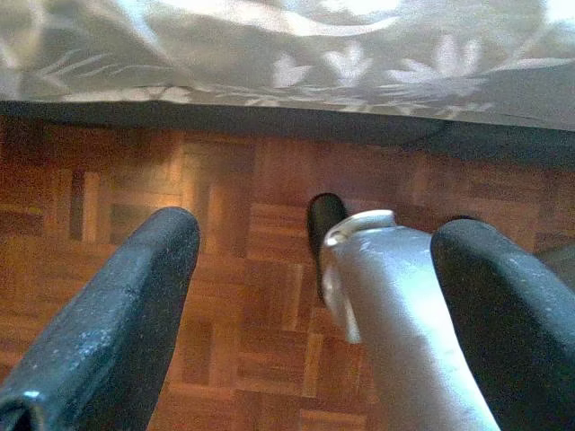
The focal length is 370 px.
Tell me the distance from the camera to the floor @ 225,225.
Around 0.653 m.
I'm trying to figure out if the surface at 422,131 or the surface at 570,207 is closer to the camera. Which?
The surface at 422,131.
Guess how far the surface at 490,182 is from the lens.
Around 0.636 m.
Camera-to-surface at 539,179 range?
Around 0.632 m.
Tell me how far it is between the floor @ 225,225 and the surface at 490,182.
Around 0.479 m.
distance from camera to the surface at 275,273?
Around 0.659 m.
